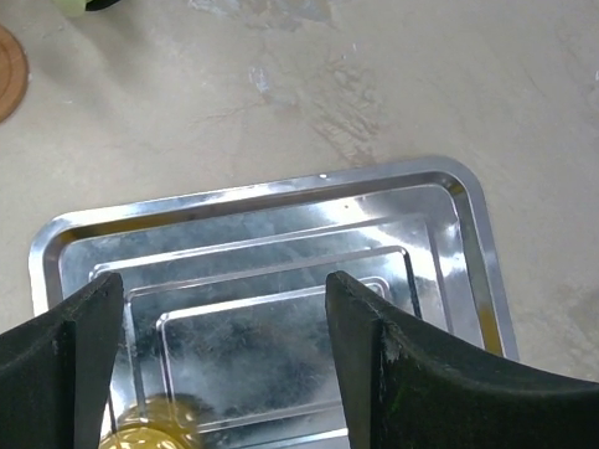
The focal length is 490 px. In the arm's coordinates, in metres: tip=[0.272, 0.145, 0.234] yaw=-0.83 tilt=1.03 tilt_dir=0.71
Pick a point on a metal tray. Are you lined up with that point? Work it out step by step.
Metal tray: pixel (223, 268)
Going straight down, the gripper lands at: (213, 289)
Error right in the picture ≈ 0.008 m
Error up in the picture ≈ 0.016 m
Picture right, in the arm's axes = (cos(yaw), sin(yaw)) = (cos(-0.83), sin(-0.83)) = (0.675, -0.738)
Picture up, in the arm's axes = (-sin(yaw), cos(yaw)) = (0.738, 0.675)
Move = error right × picture right + error up × picture up = 0.008 × (0.675, -0.738) + 0.016 × (0.738, 0.675) = (0.017, 0.005) m
Target = tip + move = (0.272, 0.145) + (0.017, 0.005) = (0.289, 0.150) m
Distance to move = √(0.017² + 0.005²) = 0.018 m
Lined up (within 0.02 m)? 0.018 < 0.02, so yes
